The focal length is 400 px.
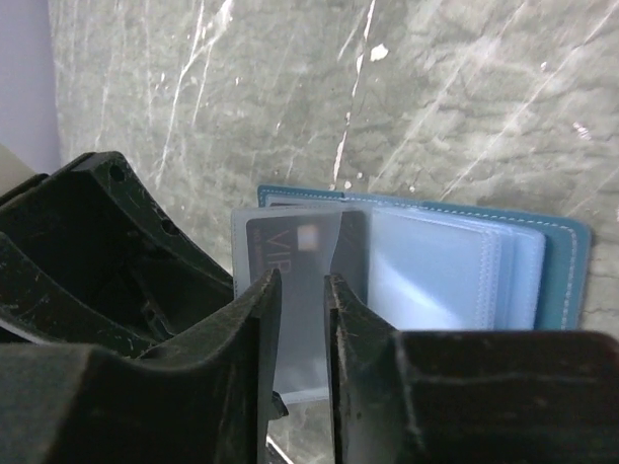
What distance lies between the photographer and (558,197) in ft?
0.42

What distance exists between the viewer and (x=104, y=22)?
375mm

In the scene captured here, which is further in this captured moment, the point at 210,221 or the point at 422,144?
the point at 210,221

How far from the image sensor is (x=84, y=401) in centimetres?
3.4

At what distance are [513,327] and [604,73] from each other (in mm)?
84

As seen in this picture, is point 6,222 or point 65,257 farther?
point 65,257

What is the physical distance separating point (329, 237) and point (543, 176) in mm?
82

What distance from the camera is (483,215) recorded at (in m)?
0.14

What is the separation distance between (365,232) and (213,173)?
0.15 m

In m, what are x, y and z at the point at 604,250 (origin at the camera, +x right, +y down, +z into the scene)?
(0.093, 0.006, 0.122)

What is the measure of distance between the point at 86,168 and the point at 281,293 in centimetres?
9.4

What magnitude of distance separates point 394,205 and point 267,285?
2.67 inches

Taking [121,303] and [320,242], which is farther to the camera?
[121,303]

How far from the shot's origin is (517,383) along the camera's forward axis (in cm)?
3.1

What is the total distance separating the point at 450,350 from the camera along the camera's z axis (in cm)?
3.3

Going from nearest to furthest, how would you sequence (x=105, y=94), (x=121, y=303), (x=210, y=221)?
(x=121, y=303)
(x=210, y=221)
(x=105, y=94)

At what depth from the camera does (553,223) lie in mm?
127

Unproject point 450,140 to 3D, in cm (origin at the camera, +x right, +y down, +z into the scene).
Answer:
(5.5, -3.6, 15.3)

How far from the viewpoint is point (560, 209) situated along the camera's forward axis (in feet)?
0.42

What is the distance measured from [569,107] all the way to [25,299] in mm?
194

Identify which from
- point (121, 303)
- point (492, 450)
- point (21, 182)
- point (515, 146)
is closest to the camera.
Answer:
point (492, 450)

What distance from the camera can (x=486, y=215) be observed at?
0.474 ft

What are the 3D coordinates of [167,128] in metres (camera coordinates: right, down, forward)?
(-0.113, -0.083, 0.318)
